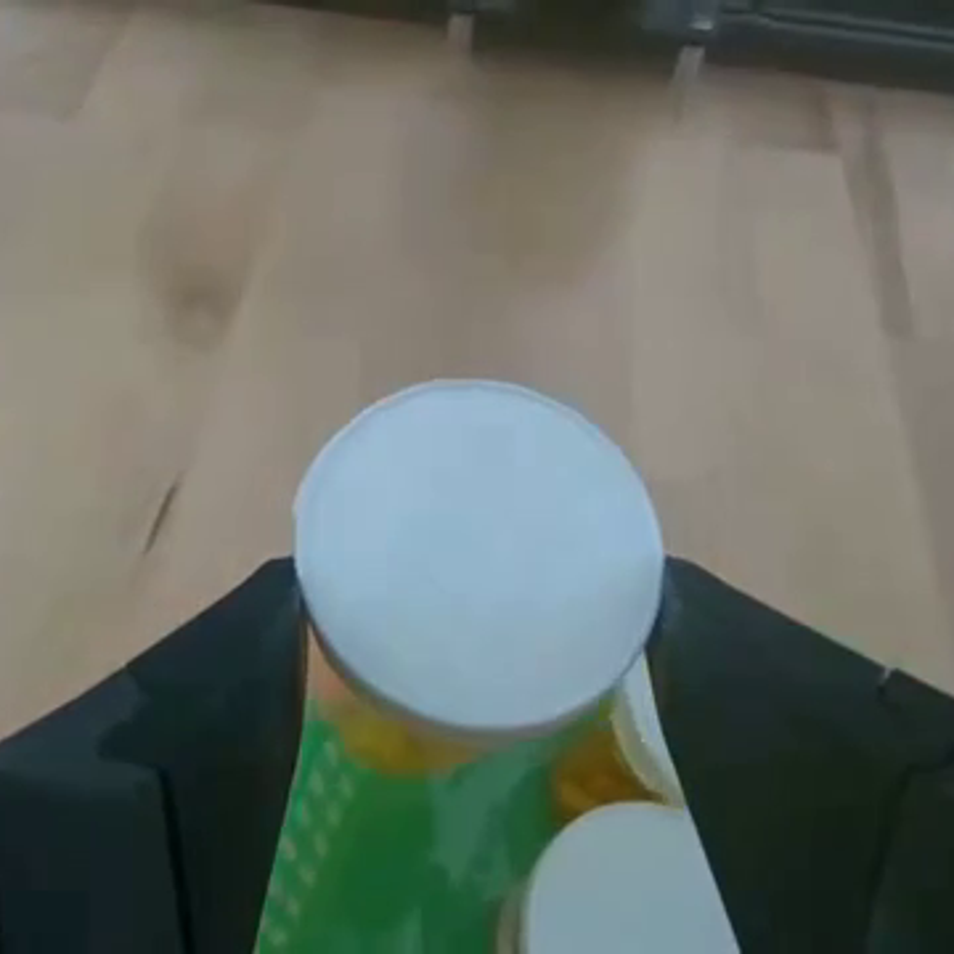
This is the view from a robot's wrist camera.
1. What does the white cap at (478, 544) measure across? In m, please. Tell me briefly.
Looks like 0.044 metres.
2. Please tell me the depth of the white cap at (478, 544) as seen from the camera. In m, please. Tell me briefly.
The white cap at (478, 544) sits about 0.104 metres away.
